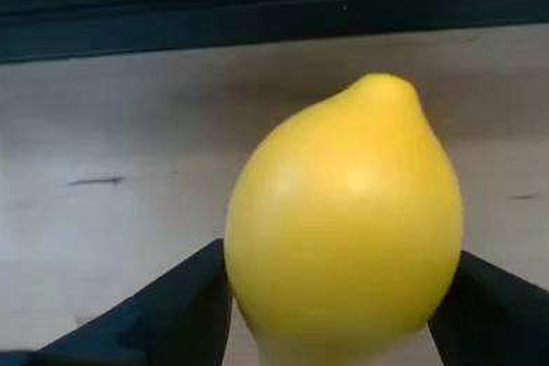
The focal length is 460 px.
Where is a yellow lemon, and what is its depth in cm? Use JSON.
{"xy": [344, 235], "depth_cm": 7.7}
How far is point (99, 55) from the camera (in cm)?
11.6
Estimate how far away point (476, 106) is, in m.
0.115
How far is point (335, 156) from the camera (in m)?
0.079
